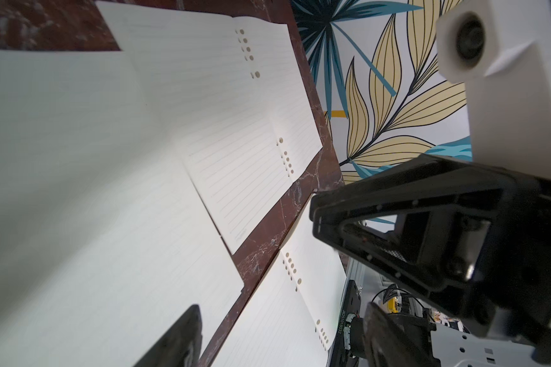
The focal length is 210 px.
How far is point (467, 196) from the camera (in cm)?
9.4
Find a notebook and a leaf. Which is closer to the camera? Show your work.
Notebook: pixel (275, 347), depth: about 25.8 cm
Leaf: pixel (441, 100), depth: about 42.8 cm
Depths: 25.8 < 42.8
Answer: notebook
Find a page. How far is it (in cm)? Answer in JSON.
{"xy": [182, 48], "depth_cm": 19.6}
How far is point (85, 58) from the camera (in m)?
0.137
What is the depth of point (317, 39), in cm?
47.1
